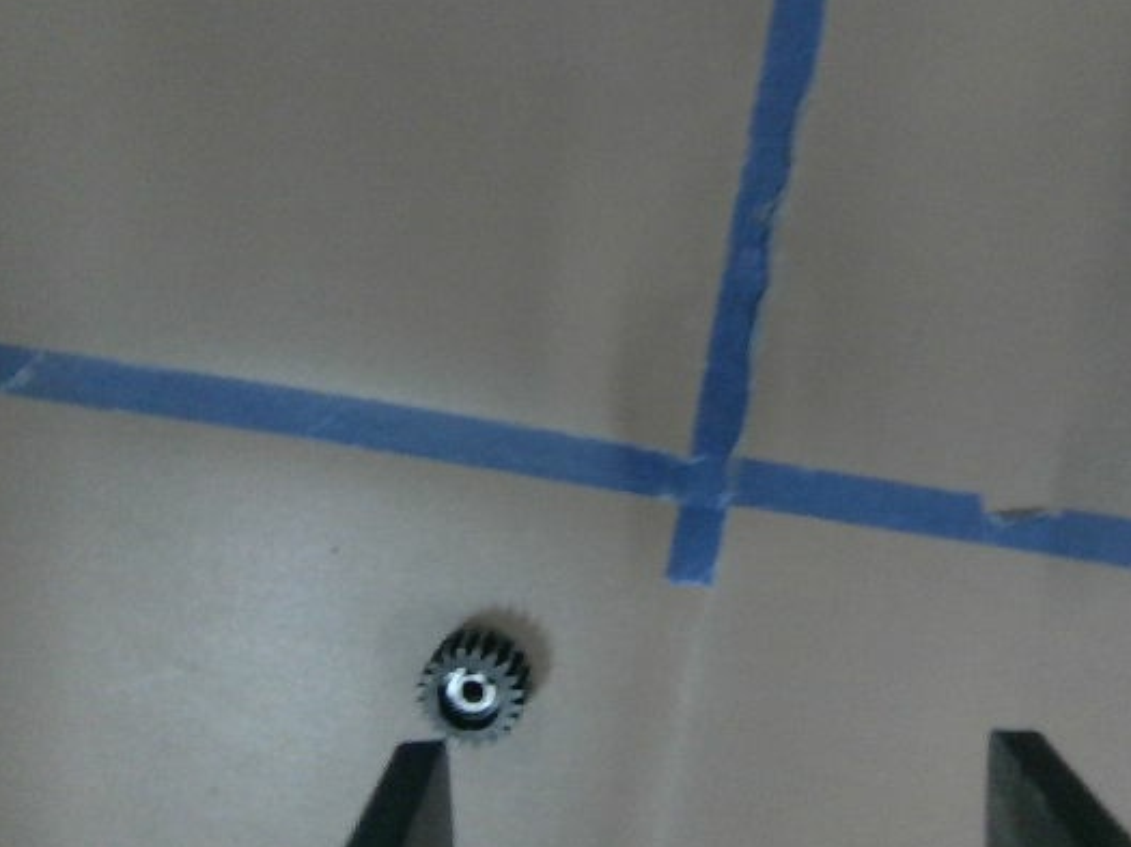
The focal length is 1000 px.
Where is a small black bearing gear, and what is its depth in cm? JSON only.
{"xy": [475, 682], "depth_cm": 20.2}
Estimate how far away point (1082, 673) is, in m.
0.204
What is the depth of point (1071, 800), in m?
0.125
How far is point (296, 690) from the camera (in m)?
0.208
